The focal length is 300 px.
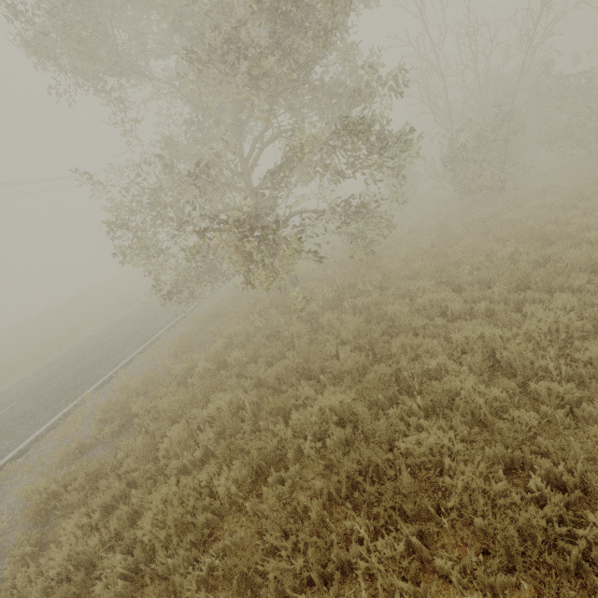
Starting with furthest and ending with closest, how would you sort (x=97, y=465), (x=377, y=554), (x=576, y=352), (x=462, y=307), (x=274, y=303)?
(x=274, y=303)
(x=462, y=307)
(x=97, y=465)
(x=576, y=352)
(x=377, y=554)

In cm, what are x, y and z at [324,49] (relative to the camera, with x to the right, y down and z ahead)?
(59, -572, 684)

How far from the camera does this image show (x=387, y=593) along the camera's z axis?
3.10 m

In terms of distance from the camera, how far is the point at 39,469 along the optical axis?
276 inches

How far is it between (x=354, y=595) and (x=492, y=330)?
454 centimetres

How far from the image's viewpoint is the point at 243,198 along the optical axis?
744 centimetres

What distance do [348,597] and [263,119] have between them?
8848mm

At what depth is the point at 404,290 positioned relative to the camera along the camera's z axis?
8852 millimetres

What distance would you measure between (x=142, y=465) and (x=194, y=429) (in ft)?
3.49

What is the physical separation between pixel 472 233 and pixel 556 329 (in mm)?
6441

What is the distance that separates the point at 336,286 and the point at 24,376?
650 inches

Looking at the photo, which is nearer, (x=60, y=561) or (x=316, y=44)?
(x=60, y=561)

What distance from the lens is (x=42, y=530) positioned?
5.29 m

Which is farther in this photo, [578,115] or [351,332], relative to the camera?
[578,115]

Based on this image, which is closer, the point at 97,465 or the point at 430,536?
the point at 430,536

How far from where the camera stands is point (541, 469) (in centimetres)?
338

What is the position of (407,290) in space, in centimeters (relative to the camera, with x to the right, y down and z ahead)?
(314, -26, 863)

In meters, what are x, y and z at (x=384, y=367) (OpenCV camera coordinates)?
(1.66, 1.33, 5.80)

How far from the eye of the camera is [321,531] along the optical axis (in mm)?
3855

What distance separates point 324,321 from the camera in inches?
322

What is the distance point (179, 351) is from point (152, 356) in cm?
119

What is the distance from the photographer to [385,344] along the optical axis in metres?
6.90

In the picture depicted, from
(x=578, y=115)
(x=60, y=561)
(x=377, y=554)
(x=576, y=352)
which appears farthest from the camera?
(x=578, y=115)
